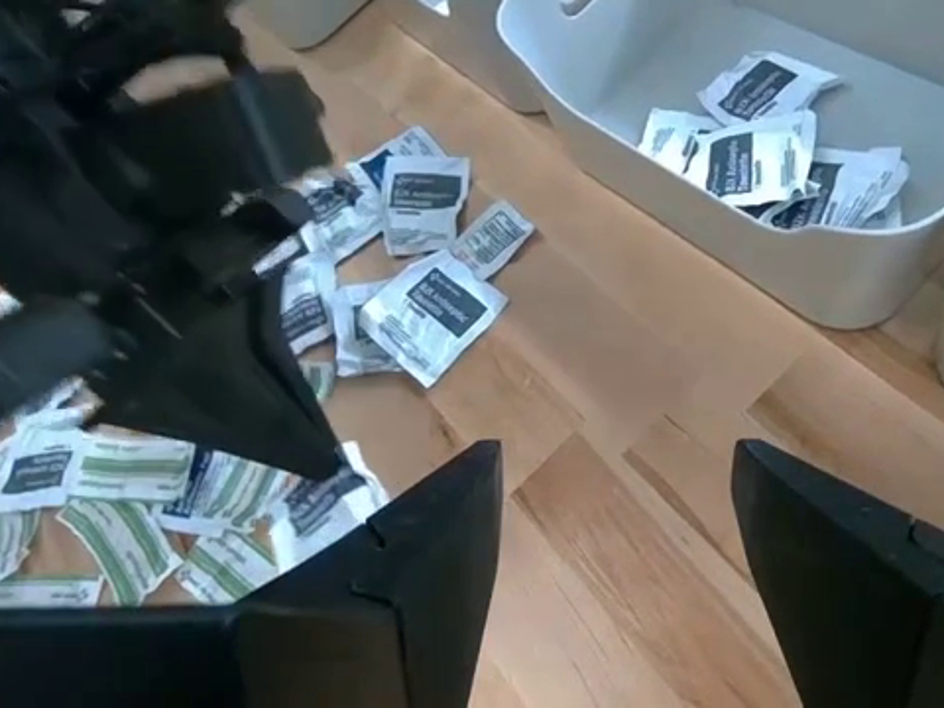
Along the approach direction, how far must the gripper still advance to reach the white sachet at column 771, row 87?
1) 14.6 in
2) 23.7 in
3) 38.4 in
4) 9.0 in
4
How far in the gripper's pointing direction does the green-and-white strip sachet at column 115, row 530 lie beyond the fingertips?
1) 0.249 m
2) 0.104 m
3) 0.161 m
3
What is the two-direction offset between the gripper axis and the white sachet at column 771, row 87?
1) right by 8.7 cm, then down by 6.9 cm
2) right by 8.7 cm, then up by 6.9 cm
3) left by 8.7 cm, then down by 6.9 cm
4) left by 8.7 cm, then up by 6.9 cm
2
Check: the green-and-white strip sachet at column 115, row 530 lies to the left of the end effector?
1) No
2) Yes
2
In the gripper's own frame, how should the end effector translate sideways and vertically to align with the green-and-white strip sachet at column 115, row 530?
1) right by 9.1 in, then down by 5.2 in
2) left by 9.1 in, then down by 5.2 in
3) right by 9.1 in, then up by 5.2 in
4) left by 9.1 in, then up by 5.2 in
2
